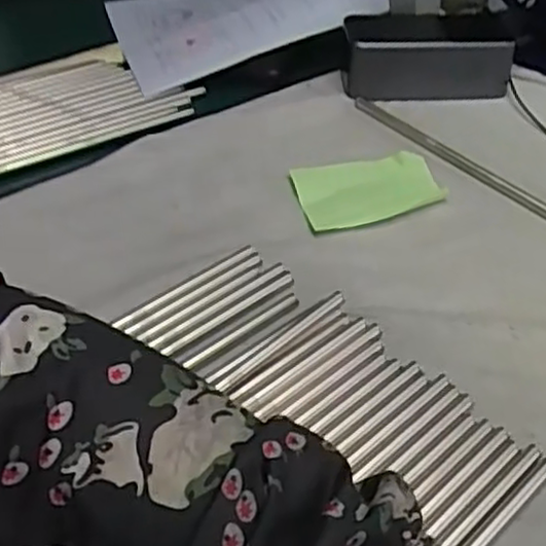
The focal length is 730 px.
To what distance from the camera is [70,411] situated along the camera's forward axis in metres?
0.23

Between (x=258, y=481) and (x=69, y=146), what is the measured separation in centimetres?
36.9

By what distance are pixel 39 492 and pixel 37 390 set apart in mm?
31

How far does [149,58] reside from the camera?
0.62m

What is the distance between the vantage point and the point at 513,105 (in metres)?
0.58

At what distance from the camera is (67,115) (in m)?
0.57

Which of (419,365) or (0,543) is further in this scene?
(419,365)

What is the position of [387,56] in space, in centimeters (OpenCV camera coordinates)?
(8.9, -16.9, 56.8)

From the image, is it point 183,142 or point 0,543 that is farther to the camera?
point 183,142

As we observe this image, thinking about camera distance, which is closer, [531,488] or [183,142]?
[531,488]

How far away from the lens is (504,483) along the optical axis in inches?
12.38

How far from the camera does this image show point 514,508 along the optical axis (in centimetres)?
30.6

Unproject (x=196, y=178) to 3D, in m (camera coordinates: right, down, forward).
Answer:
(-0.050, -0.064, 0.506)

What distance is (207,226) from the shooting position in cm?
46.7

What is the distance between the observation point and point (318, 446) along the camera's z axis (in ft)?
0.81

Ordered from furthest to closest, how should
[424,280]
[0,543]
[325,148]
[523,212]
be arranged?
[325,148], [523,212], [424,280], [0,543]

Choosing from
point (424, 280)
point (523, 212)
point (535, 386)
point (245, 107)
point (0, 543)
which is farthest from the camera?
point (245, 107)

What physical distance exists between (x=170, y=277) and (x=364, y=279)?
112 millimetres

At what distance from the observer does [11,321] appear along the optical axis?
243 millimetres

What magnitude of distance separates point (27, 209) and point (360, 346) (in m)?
0.24

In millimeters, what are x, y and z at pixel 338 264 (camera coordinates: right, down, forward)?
(40, -5, 443)

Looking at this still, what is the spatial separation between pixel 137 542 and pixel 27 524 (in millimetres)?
36
